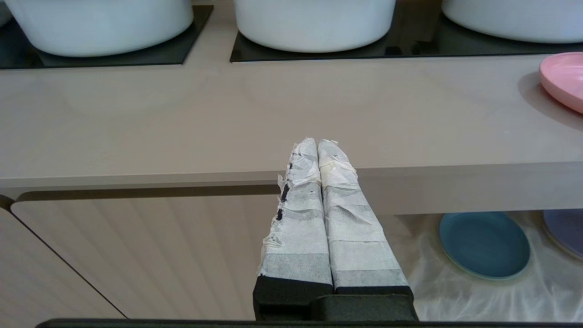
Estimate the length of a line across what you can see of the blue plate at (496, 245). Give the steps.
True size ≈ 19.3 cm
Opposite edges: (442, 245), (529, 245)
Size in the image = 529 - 442 = 87 px
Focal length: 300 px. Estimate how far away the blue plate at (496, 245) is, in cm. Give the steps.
Distance = focal length × true size / size in the image = 300 × 19.3 / 87 = 66.6 cm
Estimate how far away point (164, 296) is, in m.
0.53
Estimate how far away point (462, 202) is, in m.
0.39
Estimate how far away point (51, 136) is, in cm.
38.0
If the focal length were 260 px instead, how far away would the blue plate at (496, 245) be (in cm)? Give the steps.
Distance = focal length × true size / size in the image = 260 × 19.3 / 87 = 57.7 cm
